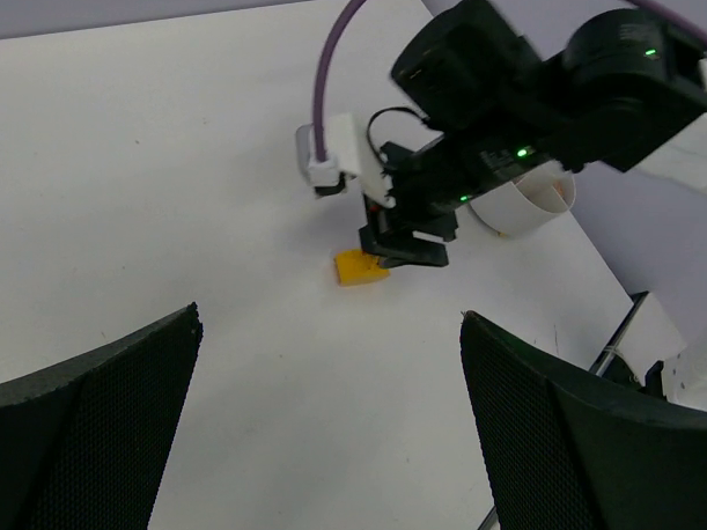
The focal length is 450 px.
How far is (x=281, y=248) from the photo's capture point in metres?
0.505

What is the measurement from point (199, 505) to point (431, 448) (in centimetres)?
25.0

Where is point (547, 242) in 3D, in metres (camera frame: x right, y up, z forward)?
(0.317, 0.037, 0.741)

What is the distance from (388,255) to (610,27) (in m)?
0.203

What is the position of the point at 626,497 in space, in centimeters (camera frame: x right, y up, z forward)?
(3.8, -3.2, 6.2)

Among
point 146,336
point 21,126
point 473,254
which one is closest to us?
point 146,336

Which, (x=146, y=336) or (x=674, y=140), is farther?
(x=674, y=140)

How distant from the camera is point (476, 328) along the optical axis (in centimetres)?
13.1

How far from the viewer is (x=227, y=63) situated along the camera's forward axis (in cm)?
56.0

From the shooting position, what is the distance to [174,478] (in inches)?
14.91

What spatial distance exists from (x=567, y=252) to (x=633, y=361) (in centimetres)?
19.9

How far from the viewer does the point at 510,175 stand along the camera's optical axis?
317mm

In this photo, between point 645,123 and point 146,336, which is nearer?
point 146,336

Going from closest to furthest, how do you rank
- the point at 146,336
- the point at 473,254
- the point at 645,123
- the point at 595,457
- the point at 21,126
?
the point at 595,457
the point at 146,336
the point at 645,123
the point at 21,126
the point at 473,254

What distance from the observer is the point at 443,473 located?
50.2 cm

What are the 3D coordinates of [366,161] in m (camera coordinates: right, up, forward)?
(0.009, 0.076, 0.334)

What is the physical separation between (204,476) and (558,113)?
0.389 meters

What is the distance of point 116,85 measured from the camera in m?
0.479

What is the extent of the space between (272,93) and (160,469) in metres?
0.538

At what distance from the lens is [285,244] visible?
1.668ft

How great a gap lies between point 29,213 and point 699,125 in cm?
50.3

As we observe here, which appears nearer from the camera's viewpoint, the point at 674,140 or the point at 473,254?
the point at 674,140

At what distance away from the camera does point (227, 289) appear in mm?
458
